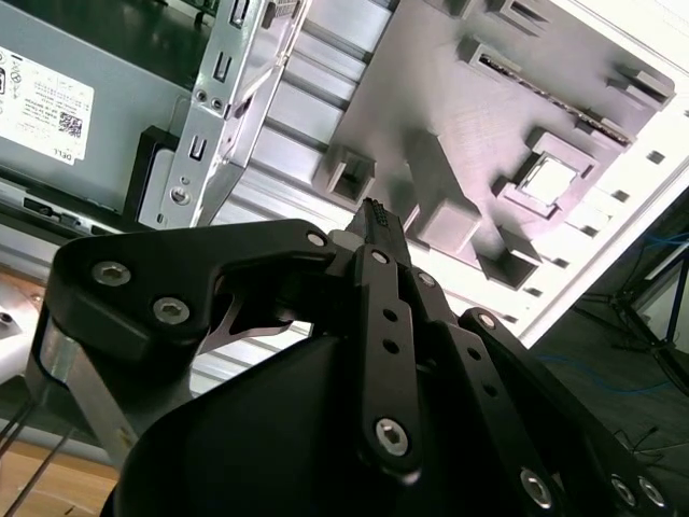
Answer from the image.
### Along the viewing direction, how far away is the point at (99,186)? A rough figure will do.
22 centimeters

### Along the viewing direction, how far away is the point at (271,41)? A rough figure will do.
21 centimeters

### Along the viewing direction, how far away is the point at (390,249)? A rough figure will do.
14 centimeters

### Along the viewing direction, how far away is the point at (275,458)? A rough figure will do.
6 centimeters

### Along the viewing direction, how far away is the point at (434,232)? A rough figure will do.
24 centimeters

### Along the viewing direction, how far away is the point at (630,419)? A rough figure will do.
184 centimeters

